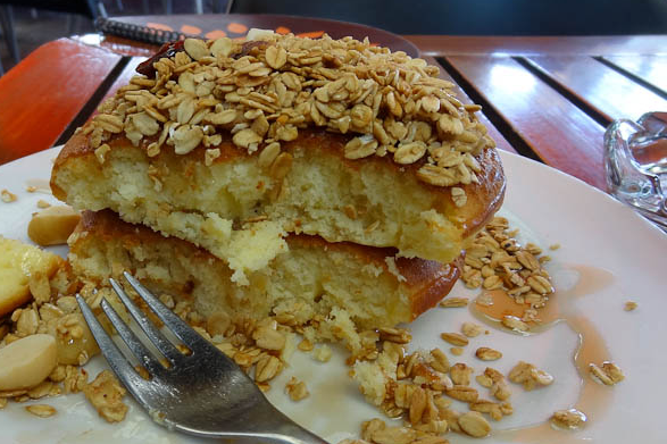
1. From the camera, how far is the thick pancake at pixel <286, 151> (centimetres)? Digits only.
23.6
2. From the camera, how far is the granola topping at pixel <298, 100> (centimetres)? Digits only.
23.4
3. From the camera, how far is the nut piece at pixel <18, 363> (centimetres)? Digits only.
21.0
